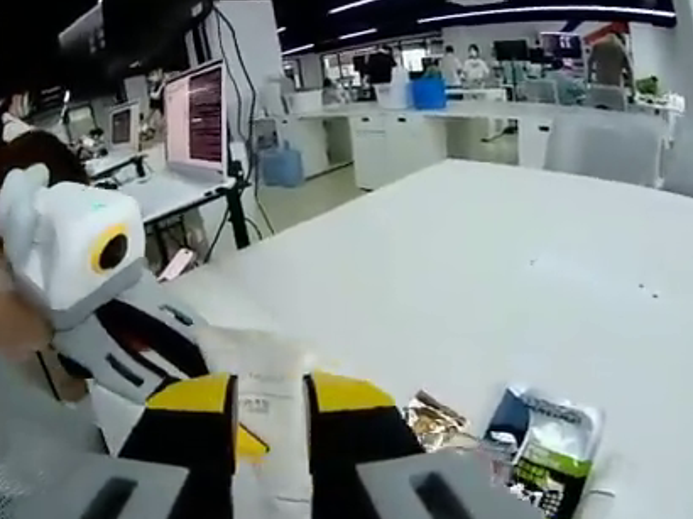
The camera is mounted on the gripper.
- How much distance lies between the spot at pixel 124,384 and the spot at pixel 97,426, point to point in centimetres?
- roughly 23.8 cm
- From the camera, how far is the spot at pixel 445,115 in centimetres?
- roughly 236.2 cm
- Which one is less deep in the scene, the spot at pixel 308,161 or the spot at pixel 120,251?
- the spot at pixel 120,251
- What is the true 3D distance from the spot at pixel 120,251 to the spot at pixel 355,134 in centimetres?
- roughly 309.4 cm
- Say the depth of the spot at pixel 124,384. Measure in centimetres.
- roughly 15.2 cm
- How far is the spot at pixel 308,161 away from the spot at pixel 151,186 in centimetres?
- roughly 316.7 cm
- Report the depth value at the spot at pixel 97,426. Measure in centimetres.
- roughly 29.0 cm
